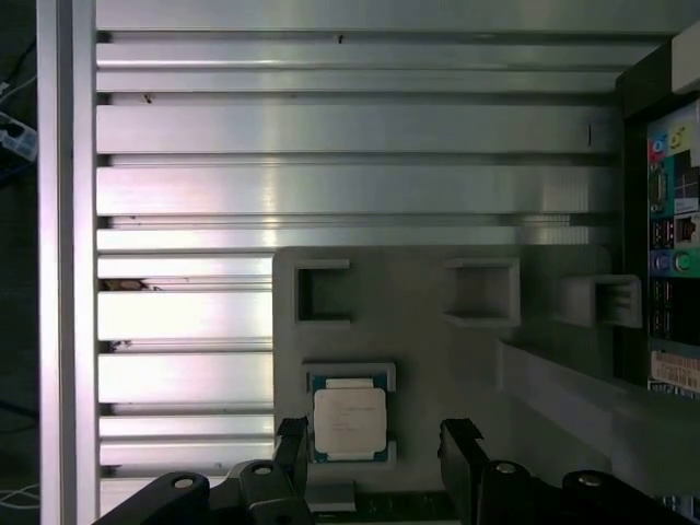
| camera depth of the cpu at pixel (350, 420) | 25.4 centimeters. |
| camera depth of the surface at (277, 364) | 26.9 centimeters. |
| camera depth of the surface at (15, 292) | 104.2 centimeters. |
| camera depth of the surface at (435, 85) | 27.8 centimeters. |
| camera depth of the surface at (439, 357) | 27.2 centimeters. |
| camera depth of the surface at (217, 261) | 27.5 centimeters. |
